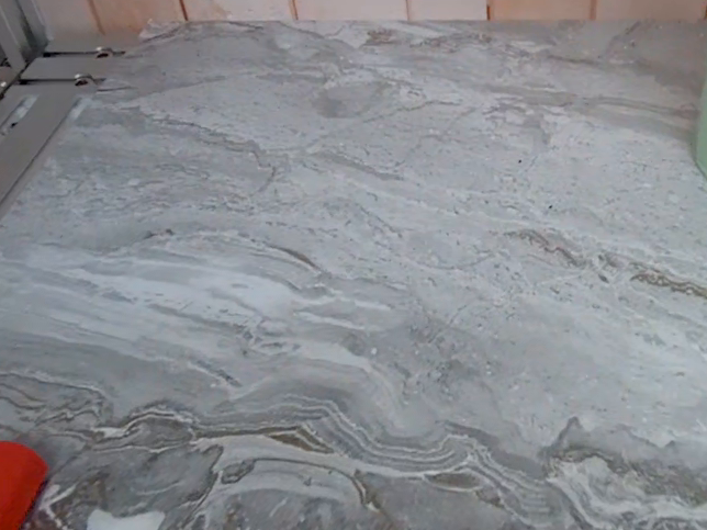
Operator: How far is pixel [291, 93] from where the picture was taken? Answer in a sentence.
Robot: It's roughly 15.1 inches from the lens.
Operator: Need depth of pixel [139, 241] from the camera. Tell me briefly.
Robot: Maybe 12.6 inches.
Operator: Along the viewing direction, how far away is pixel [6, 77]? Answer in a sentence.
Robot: The camera is 17.1 inches from pixel [6, 77].
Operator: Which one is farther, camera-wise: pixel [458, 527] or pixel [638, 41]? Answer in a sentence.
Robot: My answer is pixel [638, 41].
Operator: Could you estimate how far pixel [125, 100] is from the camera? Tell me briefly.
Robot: 15.7 inches or so.
